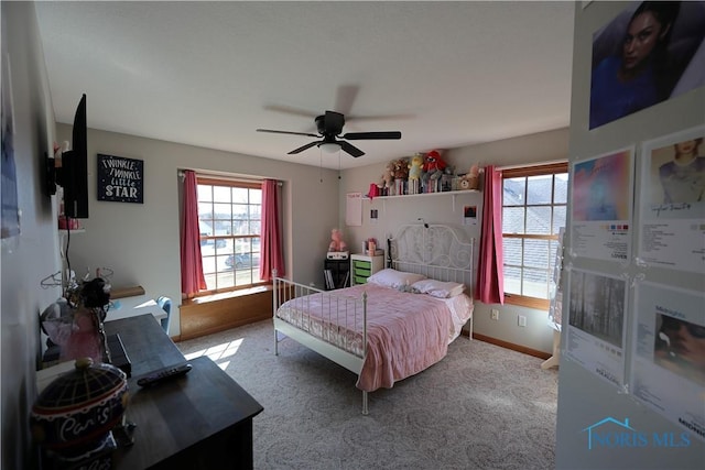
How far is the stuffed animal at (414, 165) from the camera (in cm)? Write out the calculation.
Endpoints: (416, 153), (415, 180)
Actual size ~ 35.5 cm
Size in pixels = sqrt((416 - 415)**2 + (180 - 153)**2) = 27 px
Focal length ~ 290 px
Distance from the camera = focal length * actual size / size in pixels = 290 * 35.5 / 27 = 381.3 cm
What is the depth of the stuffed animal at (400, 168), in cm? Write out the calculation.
Endpoints: (403, 157), (403, 180)
Actual size ~ 32.0 cm
Size in pixels = 180 - 157 = 23 px
Distance from the camera = focal length * actual size / size in pixels = 290 * 32.0 / 23 = 403.5 cm
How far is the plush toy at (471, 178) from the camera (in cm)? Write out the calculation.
Endpoints: (475, 164), (475, 189)
Actual size ~ 29.5 cm
Size in pixels = 189 - 164 = 25 px
Distance from the camera = focal length * actual size / size in pixels = 290 * 29.5 / 25 = 342.2 cm
